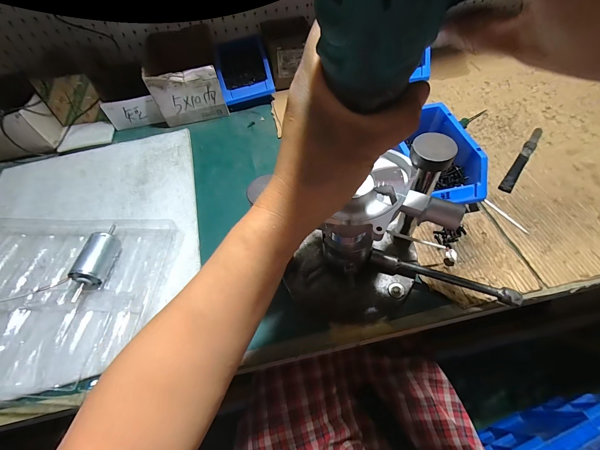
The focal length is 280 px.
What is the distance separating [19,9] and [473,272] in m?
0.986

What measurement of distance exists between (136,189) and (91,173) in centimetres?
12.7

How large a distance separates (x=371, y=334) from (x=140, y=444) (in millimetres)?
267

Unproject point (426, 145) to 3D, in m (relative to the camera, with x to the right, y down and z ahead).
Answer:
(0.125, -0.079, 0.281)

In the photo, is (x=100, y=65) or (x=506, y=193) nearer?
(x=506, y=193)

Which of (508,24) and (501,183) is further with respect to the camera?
(501,183)

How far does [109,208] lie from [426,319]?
550mm

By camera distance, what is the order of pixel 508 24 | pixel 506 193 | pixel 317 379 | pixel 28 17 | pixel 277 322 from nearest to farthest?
1. pixel 508 24
2. pixel 277 322
3. pixel 317 379
4. pixel 506 193
5. pixel 28 17

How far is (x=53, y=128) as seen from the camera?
2.020ft

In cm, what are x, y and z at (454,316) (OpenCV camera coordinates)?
(20.3, 12.0, 37.1)

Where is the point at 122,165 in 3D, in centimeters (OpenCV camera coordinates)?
(-36.1, -12.1, 57.7)

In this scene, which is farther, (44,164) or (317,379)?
(44,164)

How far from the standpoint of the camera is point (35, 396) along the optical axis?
336 millimetres

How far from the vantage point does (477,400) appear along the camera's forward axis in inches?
35.01

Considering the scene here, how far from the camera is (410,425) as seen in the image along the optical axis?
0.416 meters

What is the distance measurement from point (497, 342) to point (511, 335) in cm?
5.3

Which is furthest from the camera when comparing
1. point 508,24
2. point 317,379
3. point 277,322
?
point 317,379

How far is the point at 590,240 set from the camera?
16.09 inches

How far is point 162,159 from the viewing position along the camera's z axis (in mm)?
574

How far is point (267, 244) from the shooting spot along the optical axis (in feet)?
0.595

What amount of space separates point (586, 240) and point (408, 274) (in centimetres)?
27.5

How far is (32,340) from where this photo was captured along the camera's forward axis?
0.386 m

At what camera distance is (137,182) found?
546 millimetres
